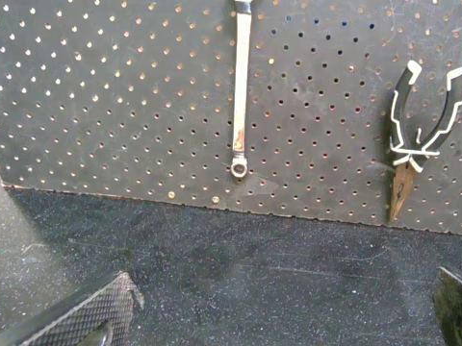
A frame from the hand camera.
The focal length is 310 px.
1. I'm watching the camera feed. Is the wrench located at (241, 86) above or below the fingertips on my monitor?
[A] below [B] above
B
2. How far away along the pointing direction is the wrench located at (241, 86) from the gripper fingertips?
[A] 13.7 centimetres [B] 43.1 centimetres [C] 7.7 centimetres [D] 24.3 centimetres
D
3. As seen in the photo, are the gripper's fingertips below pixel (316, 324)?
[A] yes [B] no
B
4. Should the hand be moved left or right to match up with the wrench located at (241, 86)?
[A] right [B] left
B
